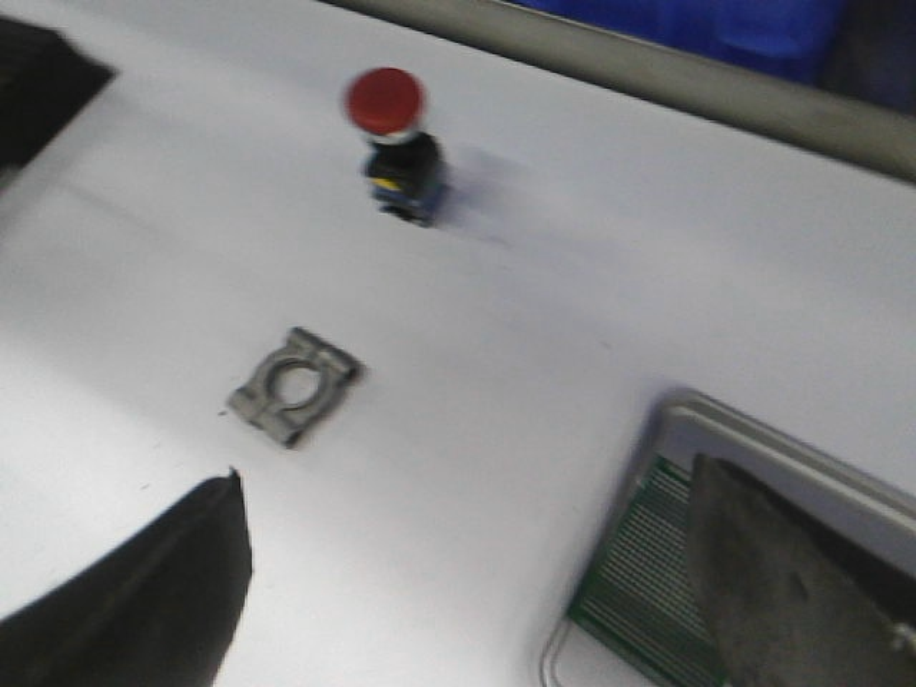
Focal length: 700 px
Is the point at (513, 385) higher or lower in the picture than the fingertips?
higher
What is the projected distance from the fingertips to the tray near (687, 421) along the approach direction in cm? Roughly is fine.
19
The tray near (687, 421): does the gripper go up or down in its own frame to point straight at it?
down
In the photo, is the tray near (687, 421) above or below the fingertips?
above
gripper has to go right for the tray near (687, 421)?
yes
